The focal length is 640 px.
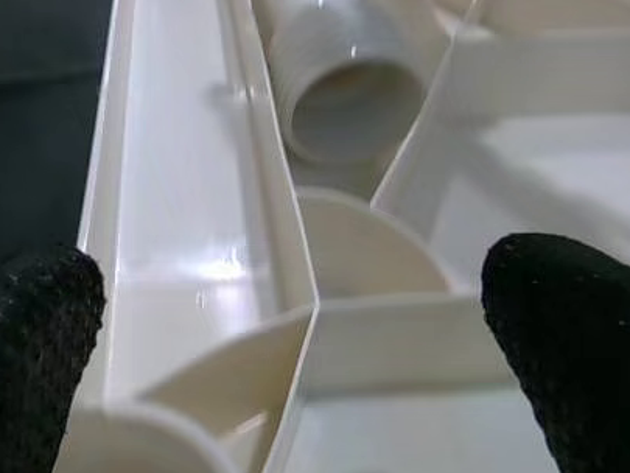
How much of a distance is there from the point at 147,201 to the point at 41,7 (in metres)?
0.161

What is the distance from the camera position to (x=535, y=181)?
0.708 feet

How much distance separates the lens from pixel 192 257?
0.171 m

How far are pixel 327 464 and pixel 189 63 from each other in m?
0.166

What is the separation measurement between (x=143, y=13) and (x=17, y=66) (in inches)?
2.38

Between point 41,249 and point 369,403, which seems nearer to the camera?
point 41,249

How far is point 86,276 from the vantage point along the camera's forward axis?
0.092 metres

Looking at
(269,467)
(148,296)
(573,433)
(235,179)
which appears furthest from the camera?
(235,179)

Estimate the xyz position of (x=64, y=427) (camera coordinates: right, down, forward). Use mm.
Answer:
(-34, 26, 85)

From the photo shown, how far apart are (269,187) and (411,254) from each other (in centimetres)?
5.6

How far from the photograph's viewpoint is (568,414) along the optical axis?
82 millimetres

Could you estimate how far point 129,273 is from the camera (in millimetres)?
166

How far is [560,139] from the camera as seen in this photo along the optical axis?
235 mm

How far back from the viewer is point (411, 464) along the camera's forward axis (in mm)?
139

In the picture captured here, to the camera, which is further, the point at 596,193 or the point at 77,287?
the point at 596,193

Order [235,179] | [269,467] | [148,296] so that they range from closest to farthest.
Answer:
[269,467] → [148,296] → [235,179]

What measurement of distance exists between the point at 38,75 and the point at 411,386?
192mm

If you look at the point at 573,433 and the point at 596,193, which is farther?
the point at 596,193

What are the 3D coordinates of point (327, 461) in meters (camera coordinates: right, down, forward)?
(0.003, 0.048, 0.138)

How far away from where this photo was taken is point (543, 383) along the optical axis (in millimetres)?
88

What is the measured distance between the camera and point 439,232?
0.638 ft

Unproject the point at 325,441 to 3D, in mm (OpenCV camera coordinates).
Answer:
(2, 44, 141)

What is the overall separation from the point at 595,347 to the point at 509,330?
1.9 cm
